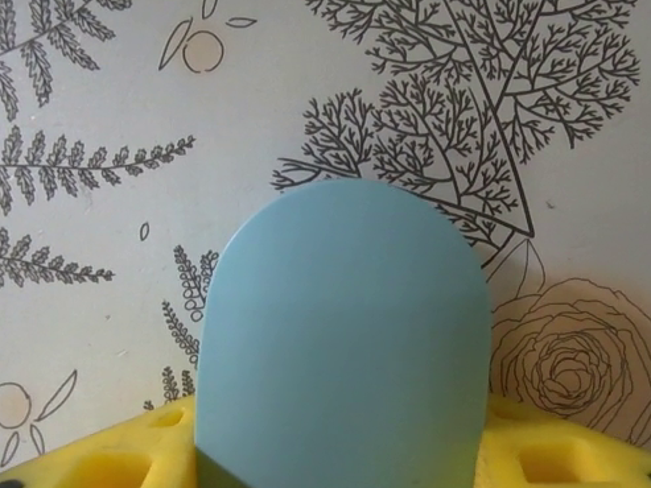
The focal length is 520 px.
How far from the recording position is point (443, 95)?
0.300 feet

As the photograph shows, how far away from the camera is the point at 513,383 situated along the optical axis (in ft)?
0.32

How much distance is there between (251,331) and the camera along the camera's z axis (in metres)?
0.07

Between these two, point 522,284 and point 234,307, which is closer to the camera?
point 234,307

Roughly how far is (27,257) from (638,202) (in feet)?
0.37

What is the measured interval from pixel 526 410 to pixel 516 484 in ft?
0.07

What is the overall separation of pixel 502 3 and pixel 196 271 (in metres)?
0.07

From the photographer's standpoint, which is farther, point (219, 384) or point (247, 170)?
point (247, 170)

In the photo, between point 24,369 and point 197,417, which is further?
point 24,369

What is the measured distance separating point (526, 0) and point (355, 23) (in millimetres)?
31

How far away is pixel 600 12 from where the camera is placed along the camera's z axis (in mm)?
91

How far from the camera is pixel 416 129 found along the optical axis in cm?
9.2

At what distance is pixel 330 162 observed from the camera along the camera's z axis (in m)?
0.09

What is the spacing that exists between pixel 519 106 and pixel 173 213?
6.5cm

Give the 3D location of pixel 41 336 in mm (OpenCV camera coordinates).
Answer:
(-52, 17, 94)

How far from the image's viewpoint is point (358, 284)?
0.228 ft

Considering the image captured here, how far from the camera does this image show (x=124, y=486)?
0.07m

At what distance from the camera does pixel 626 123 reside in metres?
0.09

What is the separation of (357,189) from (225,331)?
2.6 cm

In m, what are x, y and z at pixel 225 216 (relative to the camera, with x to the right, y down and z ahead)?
(-0.018, -0.005, 0.093)

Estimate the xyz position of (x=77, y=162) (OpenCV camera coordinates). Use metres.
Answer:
(-0.044, -0.015, 0.091)
